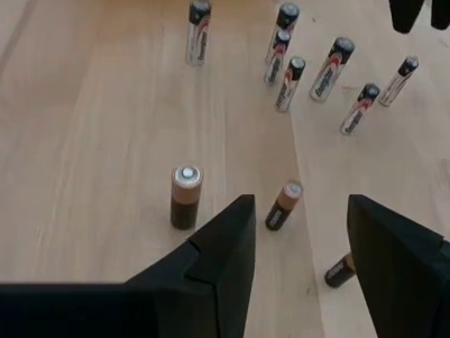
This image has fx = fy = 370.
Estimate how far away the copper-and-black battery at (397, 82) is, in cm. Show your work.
Physical size ~ 4.4 cm
Endpoints: (382, 105), (415, 57)
Size in pixels = sqrt((415 - 382)**2 + (105 - 57)**2) = 58 px
Distance from the camera = focal length * physical size / size in pixels = 370 * 4.4 / 58 = 28.1 cm
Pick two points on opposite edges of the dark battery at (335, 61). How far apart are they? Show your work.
Physical size ~ 5.0 cm
Endpoints: (316, 100), (348, 38)
Size in pixels = sqrt((348 - 316)**2 + (100 - 38)**2) = 70 px
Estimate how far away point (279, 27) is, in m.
0.252
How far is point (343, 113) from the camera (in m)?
0.271
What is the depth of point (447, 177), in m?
0.257
